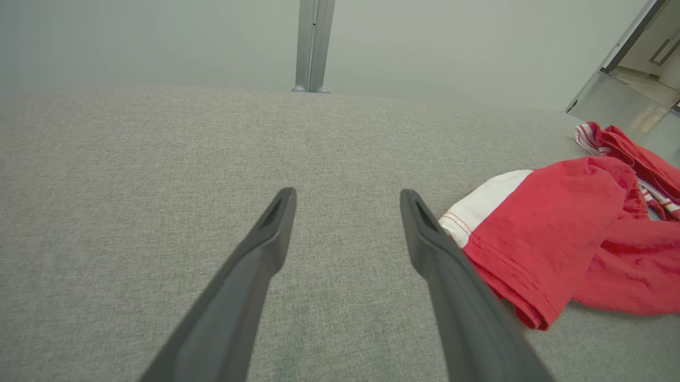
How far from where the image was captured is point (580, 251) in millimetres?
196

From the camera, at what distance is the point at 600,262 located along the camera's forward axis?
0.214 m

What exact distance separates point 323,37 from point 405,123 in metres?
0.387

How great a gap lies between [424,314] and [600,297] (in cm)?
16.0

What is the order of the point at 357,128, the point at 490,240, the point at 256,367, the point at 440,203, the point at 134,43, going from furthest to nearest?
1. the point at 134,43
2. the point at 357,128
3. the point at 440,203
4. the point at 490,240
5. the point at 256,367

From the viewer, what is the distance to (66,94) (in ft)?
0.977

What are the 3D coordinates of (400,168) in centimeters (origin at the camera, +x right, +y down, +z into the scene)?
(6.6, -1.5, 27.6)

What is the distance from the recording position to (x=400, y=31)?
632 mm

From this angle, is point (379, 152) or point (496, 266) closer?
point (496, 266)

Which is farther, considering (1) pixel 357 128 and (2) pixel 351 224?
(1) pixel 357 128

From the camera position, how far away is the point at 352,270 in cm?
18.7

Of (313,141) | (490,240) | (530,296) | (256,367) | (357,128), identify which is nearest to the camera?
(256,367)

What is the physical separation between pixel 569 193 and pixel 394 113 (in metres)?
0.226

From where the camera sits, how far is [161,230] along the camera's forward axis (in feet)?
0.598

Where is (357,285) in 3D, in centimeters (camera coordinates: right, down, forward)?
(1.4, 7.2, 18.0)

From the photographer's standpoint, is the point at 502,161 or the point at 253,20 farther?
the point at 253,20

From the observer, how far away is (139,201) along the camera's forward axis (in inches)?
7.71

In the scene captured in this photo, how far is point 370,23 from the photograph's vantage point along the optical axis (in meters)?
0.607

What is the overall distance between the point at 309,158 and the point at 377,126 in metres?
0.120

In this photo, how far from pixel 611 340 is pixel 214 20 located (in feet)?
2.472

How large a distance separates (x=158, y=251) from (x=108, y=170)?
3.99 inches

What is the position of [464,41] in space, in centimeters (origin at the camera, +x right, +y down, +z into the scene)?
(33.8, -38.0, 68.3)

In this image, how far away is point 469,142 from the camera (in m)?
0.345
